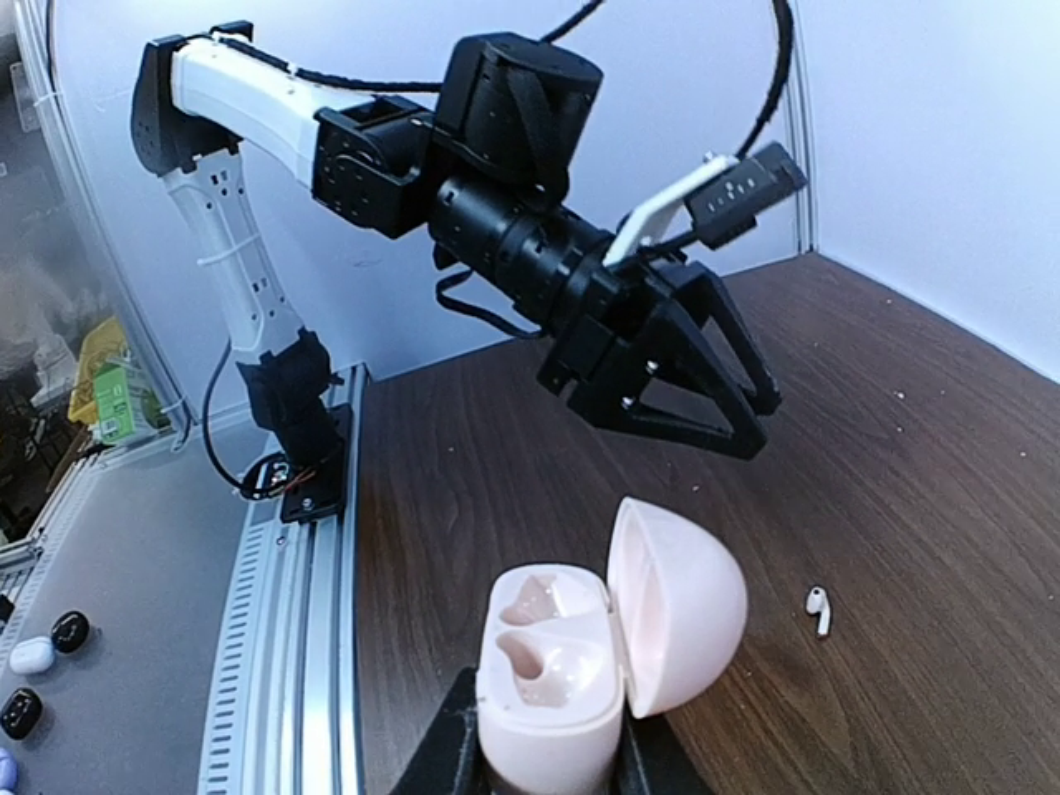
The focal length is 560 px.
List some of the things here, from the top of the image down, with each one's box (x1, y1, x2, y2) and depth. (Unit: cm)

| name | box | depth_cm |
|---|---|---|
| green box | [94, 366, 157, 446] | 69.3 |
| white wireless earbud | [805, 586, 831, 638] | 31.1 |

